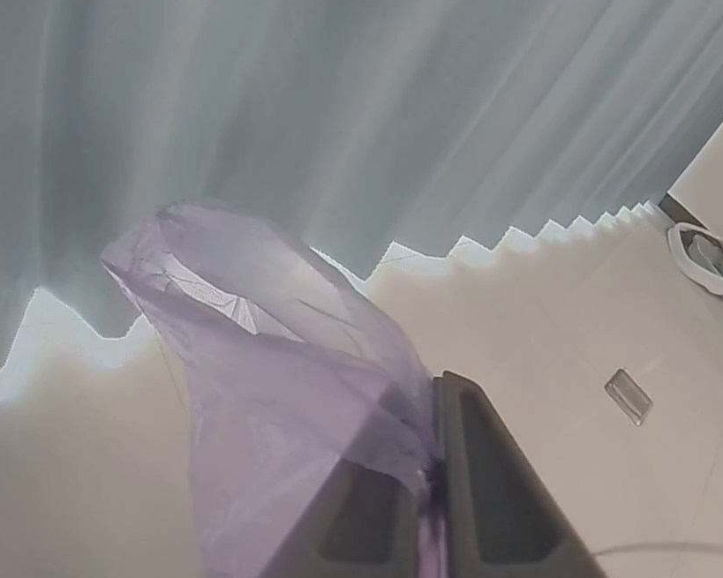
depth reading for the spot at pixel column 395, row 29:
363 mm
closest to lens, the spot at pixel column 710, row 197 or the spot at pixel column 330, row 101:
The spot at pixel column 330, row 101
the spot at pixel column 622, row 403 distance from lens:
897 mm
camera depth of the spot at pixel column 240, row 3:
322 mm
